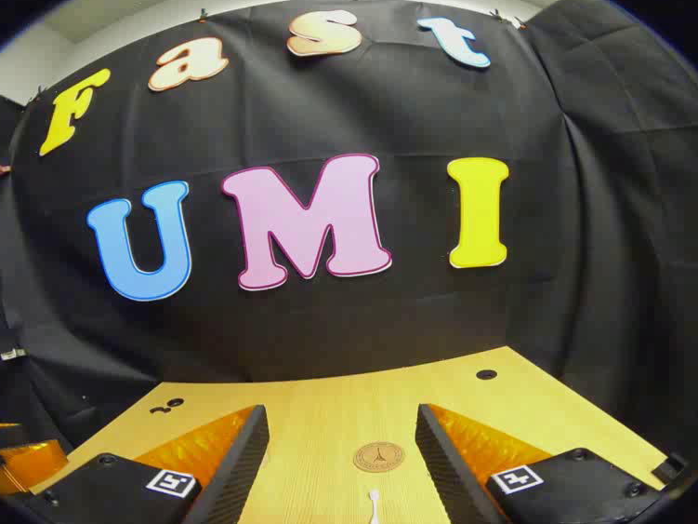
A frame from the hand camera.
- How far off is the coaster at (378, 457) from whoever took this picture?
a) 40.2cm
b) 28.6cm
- a) 40.2cm
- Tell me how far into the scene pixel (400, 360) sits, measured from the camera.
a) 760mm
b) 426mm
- a) 760mm
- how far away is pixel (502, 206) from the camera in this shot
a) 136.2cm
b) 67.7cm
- b) 67.7cm
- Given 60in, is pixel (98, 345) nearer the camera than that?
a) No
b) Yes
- b) Yes
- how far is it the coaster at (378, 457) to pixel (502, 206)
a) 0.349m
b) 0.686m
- b) 0.686m
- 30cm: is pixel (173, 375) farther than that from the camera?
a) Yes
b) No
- a) Yes
